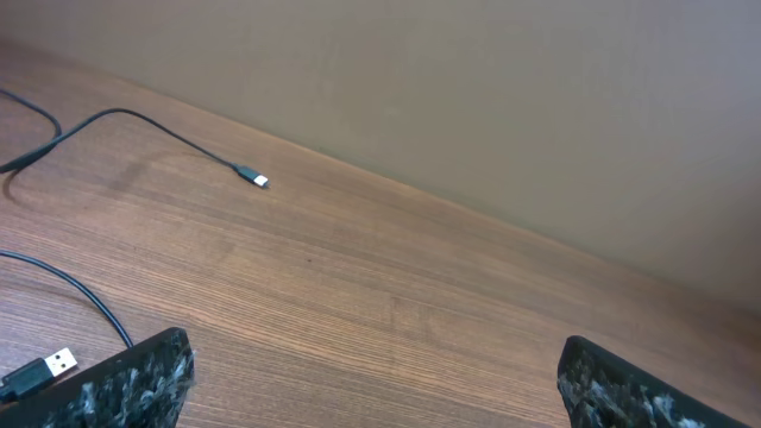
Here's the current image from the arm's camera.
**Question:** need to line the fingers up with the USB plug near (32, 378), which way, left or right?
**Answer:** left

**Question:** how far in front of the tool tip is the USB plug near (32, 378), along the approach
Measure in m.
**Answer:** approx. 0.077 meters

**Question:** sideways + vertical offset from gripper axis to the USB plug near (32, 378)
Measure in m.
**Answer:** 0.190 meters to the left, then 0.100 meters down

